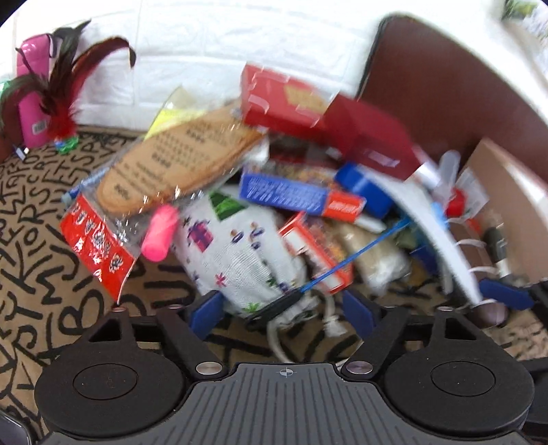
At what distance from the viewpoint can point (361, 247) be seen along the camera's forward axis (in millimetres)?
195

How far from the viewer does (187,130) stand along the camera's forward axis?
20.7 centimetres

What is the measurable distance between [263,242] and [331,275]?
0.171ft

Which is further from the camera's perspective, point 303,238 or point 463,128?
point 463,128

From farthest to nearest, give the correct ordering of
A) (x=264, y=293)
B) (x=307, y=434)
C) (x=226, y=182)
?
(x=226, y=182), (x=264, y=293), (x=307, y=434)

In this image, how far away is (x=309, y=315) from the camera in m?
0.16

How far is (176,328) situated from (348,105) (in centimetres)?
22.5

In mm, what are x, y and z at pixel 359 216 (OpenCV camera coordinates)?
(60, -12, 196)

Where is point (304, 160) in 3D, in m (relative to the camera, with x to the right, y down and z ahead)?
(0.019, -0.065, 0.227)

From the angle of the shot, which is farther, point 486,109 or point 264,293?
point 486,109

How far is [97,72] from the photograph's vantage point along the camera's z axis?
260 mm

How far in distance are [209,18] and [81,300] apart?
347mm

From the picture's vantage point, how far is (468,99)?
0.28 metres

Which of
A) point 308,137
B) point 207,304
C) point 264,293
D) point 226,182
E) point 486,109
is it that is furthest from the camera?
point 486,109

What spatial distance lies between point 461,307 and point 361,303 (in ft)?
0.65

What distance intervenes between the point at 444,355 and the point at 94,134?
1.512 ft

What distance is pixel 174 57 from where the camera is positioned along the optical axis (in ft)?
0.89

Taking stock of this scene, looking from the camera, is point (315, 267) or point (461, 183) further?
point (461, 183)

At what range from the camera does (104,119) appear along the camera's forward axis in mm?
317

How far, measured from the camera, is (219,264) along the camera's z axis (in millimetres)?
153

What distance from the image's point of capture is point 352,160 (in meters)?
0.21

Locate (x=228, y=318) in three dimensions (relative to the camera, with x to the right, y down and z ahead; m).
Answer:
(-0.039, 0.061, 0.171)

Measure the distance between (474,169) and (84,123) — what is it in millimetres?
662
